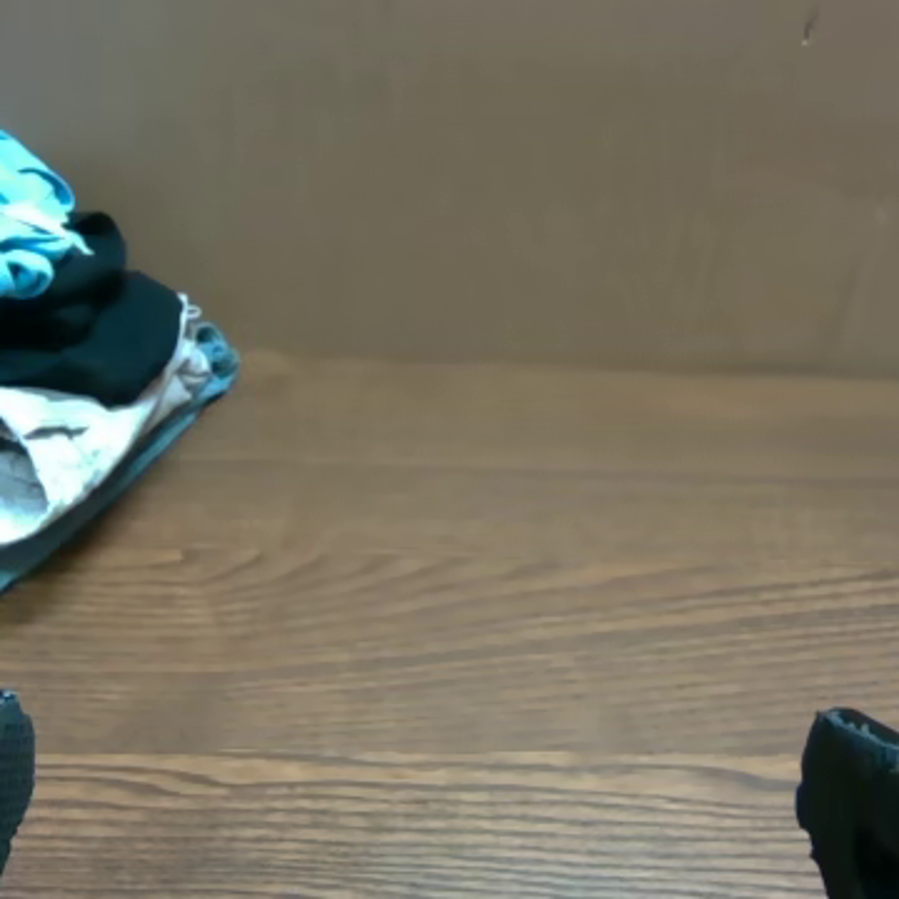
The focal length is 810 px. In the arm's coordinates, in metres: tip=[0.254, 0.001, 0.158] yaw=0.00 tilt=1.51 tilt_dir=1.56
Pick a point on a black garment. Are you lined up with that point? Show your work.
Black garment: at (83, 338)
Spot straight below the gripper: below the picture
Error right in the picture ≈ -0.160 m
Error up in the picture ≈ 0.310 m
Picture right, in the arm's axes = (cos(yaw), sin(yaw)) = (cos(0.00), sin(0.00)) = (1.000, 0.000)
Picture up, in the arm's axes = (-sin(yaw), cos(yaw)) = (0.000, 1.000)
Move = error right × picture right + error up × picture up = -0.160 × (1.000, 0.000) + 0.310 × (0.000, 1.000) = (-0.160, 0.310) m
Target = tip + move = (0.254, 0.001) + (-0.160, 0.310) = (0.094, 0.311) m
Length of the move = √((-0.160)² + 0.310²) = 0.349 m
Lined up (within 0.02 m)? 0.349 ≥ 0.02, so no
